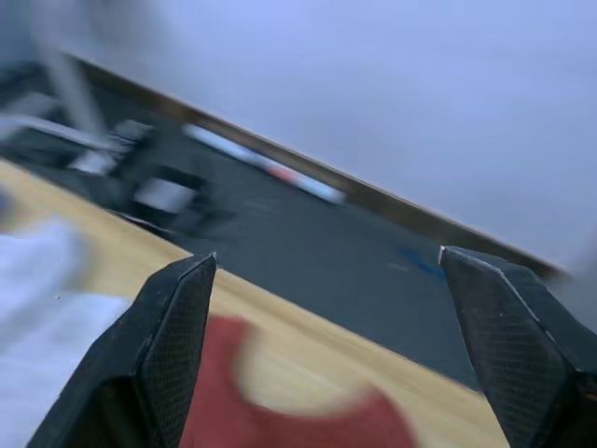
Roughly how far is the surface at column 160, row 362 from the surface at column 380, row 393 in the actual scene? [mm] about 197 mm
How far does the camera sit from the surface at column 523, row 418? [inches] about 2.6 in
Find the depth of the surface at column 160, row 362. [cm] about 6.5 cm
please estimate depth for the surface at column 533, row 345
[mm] about 64 mm
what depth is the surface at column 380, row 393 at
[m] about 0.228 m
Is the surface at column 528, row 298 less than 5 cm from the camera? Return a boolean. false
